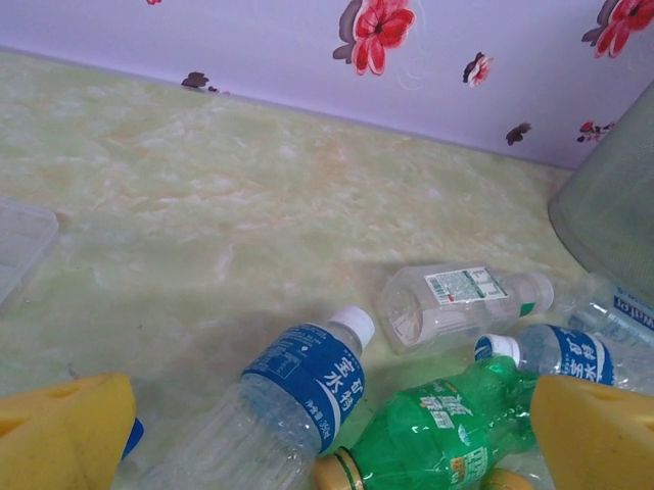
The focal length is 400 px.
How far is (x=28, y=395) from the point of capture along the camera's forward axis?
0.075 meters

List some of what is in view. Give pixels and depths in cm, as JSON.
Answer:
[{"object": "blue-labelled bottle", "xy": [296, 388], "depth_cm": 21.0}, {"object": "green bottle", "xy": [439, 439], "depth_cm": 22.1}, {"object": "white-labelled bottle", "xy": [460, 301], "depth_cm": 29.1}]

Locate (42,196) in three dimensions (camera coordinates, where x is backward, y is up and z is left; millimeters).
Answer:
(-310, 38, 222)

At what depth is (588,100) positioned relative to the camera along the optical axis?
604 mm

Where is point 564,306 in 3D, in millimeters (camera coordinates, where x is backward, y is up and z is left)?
(-396, -62, -236)

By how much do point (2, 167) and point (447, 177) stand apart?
1.513 ft

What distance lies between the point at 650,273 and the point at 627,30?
33.3 centimetres

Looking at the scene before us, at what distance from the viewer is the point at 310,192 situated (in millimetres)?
413

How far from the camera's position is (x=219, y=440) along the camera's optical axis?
0.192 meters

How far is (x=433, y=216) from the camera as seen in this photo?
453mm

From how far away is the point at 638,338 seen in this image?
0.347 m

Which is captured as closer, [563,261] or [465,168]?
[563,261]

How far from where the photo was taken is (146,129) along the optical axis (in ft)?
1.305

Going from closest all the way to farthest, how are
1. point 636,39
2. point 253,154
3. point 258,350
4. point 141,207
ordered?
point 258,350 → point 141,207 → point 253,154 → point 636,39

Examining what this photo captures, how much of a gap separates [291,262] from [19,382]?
7.77 inches

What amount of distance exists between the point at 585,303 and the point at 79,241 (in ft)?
1.417

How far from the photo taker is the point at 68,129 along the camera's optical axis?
1.199 ft

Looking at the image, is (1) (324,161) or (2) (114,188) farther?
(1) (324,161)
